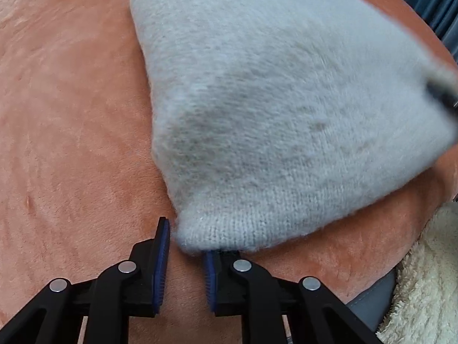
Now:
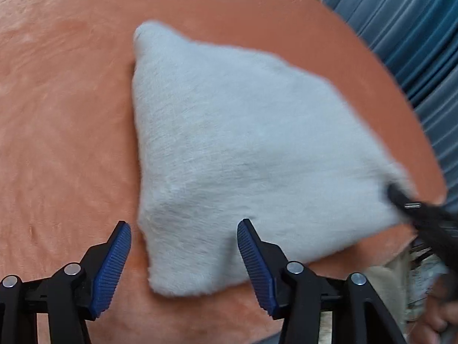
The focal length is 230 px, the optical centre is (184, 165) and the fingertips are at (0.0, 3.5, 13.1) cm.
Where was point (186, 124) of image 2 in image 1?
[199, 9]
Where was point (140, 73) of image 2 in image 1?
out of view
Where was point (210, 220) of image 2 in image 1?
[259, 131]
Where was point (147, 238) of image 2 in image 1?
[167, 177]
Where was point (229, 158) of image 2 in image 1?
[271, 37]
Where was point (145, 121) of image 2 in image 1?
[146, 26]
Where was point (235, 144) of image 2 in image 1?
[275, 20]
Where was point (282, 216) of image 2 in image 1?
[356, 120]
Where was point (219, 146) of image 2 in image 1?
[253, 24]
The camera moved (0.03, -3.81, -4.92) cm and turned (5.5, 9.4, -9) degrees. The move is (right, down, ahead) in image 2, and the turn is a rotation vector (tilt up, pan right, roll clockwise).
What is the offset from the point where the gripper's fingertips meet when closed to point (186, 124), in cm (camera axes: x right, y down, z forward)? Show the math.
Match in image 1: (199, 9)
Lens distortion: too large to triangulate
Depth ≈ 16.3 cm
Right of the camera = (x - centre x) * depth / focal length = (186 - 184) * 16.3 / 230 = 0.1 cm
Down from the camera = (y - centre y) * depth / focal length = (124 - 165) * 16.3 / 230 = -2.9 cm
From the fingertips = (right, down, depth) - fingertips = (0.1, -2.9, 16.3) - (0.0, 3.5, 13.1) = (0.1, -6.4, 3.2) cm
Between the fingers? no
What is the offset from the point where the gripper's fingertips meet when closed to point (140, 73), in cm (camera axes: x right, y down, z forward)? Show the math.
Match in image 1: out of view, so can't triangulate
Depth ≈ 20.3 cm
Right of the camera ≈ -4.2 cm
Down from the camera ≈ -8.7 cm
From the fingertips = (right, down, depth) - fingertips = (-4.2, -8.7, 20.3) - (0.0, 3.5, 13.1) = (-4.2, -12.2, 7.2) cm
Between the fingers? no
